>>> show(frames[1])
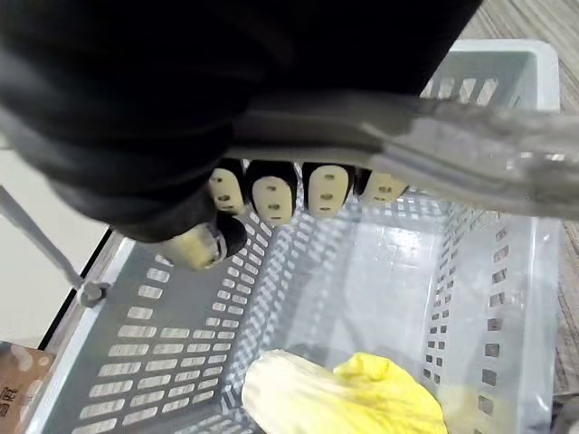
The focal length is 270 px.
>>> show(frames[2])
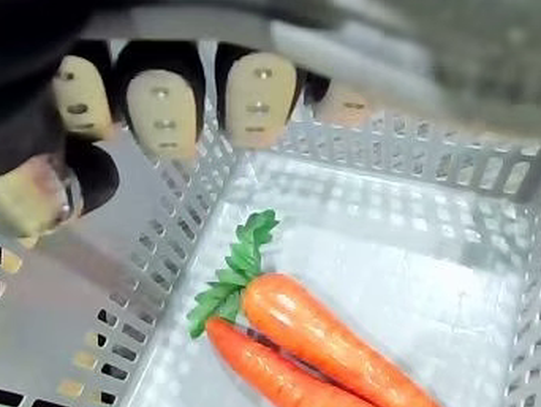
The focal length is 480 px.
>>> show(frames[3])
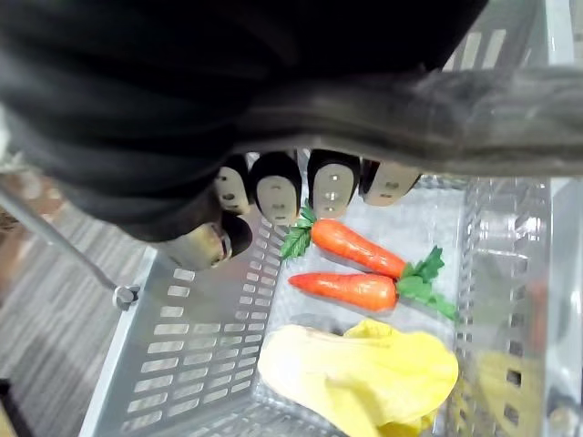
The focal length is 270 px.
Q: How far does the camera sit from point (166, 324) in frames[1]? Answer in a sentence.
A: The depth is 24.2 cm.
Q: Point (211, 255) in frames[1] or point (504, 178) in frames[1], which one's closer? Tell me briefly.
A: Point (504, 178) in frames[1].
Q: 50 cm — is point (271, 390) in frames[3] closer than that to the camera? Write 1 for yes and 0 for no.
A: 1
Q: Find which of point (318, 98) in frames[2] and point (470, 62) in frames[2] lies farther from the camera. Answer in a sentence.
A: Point (318, 98) in frames[2] sits farther back.
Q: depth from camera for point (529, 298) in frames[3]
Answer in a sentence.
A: It's about 14.8 cm away.
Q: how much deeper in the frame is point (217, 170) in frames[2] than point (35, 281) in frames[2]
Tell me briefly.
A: by 14.1 cm
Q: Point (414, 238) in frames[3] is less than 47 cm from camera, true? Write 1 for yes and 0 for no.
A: 1
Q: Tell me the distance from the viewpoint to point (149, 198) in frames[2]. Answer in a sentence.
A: The camera is 28.7 cm from point (149, 198) in frames[2].
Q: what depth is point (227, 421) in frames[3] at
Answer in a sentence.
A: It's 25.9 cm away.
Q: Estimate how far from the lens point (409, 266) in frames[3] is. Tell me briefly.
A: Looks like 30.1 cm.
